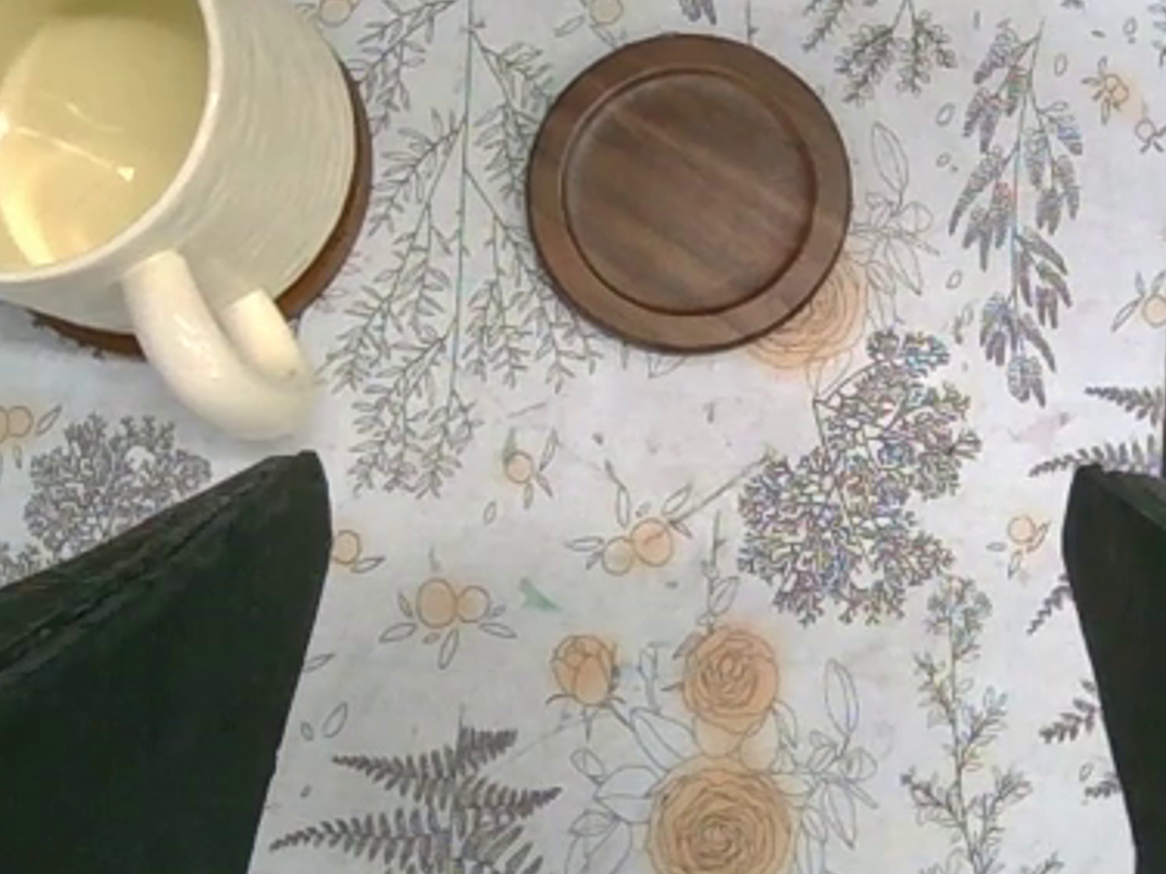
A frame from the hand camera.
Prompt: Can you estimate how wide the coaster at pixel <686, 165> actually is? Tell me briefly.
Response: Roughly 0.088 m.

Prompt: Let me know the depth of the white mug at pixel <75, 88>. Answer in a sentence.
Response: Its depth is about 0.357 m.

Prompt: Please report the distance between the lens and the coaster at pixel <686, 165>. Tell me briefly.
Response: Somewhere near 0.373 m.

